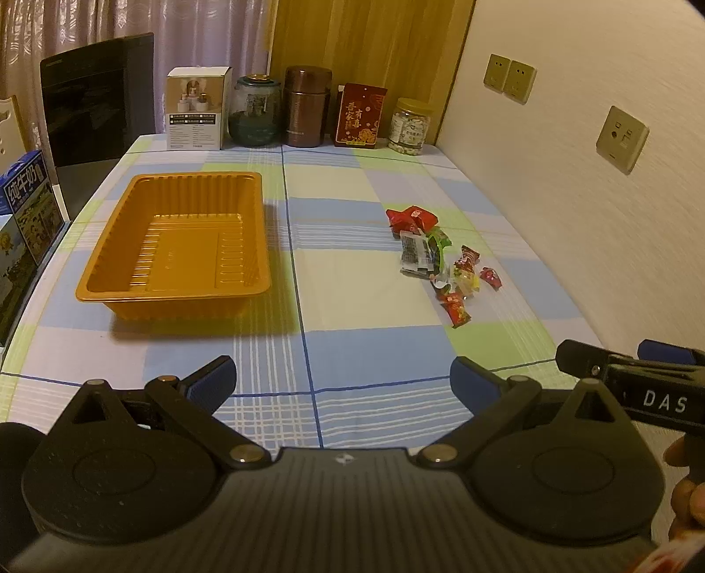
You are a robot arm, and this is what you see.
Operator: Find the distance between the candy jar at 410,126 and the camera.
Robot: 77.3 centimetres
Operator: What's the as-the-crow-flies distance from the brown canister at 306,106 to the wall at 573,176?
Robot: 59.2 centimetres
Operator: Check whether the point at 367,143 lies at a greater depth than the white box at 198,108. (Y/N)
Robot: Y
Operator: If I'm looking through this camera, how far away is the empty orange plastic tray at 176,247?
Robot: 43.0 centimetres
